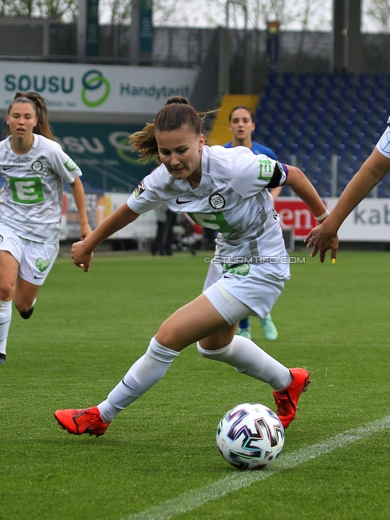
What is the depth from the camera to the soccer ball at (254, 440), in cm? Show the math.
Opposite edges: (216, 436), (285, 436)
Physical span parallel to the image plane ~ 29.8 cm
Span in the image = 285 - 216 = 69 px
Focal length ~ 1940 px
Depth = focal length * physical span / span in the image = 1940 * 29.8 / 69 = 837.9 cm
